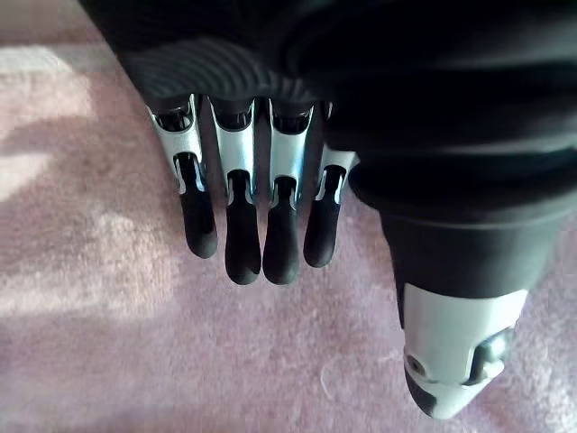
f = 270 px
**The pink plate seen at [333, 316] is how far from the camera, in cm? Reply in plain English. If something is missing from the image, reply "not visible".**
not visible

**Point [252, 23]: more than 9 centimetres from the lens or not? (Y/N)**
N.

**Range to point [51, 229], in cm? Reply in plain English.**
That's 13 centimetres.

